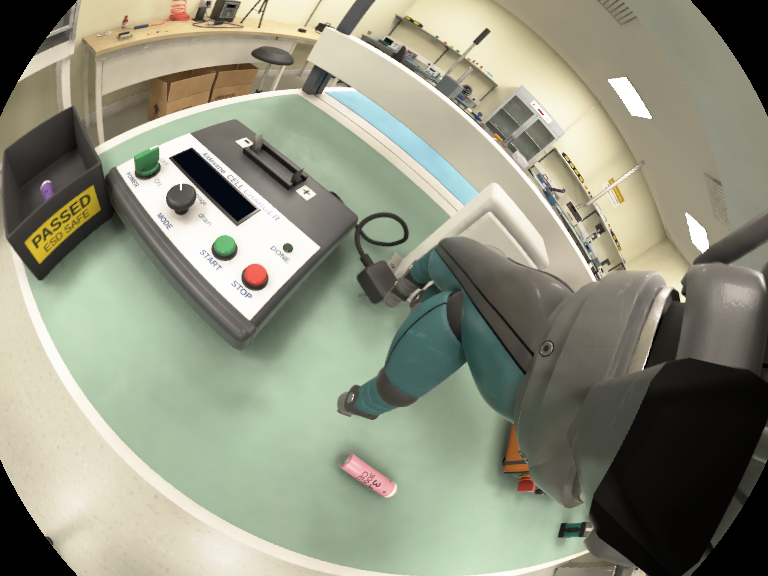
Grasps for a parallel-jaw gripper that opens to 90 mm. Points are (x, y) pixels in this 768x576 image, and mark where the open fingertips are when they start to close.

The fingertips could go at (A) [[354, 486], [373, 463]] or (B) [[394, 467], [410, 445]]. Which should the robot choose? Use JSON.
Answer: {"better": "A", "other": "misses"}

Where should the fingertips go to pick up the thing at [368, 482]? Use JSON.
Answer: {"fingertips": [[354, 491], [376, 460]]}

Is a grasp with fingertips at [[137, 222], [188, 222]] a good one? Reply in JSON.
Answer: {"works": false, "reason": "slips"}

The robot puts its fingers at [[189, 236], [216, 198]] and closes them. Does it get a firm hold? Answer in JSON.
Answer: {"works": false, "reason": "slips"}

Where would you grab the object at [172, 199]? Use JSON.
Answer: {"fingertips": [[155, 211], [206, 204]]}

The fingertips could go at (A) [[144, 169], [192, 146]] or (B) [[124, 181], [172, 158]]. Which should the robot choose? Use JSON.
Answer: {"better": "B", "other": "finger_hits_object"}

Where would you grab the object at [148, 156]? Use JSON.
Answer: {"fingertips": [[121, 181], [171, 154]]}

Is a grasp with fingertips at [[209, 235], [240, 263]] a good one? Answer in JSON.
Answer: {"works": true}

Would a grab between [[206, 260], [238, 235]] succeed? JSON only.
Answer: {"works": true}

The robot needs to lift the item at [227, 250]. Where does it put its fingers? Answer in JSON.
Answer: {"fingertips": [[201, 247], [247, 251]]}

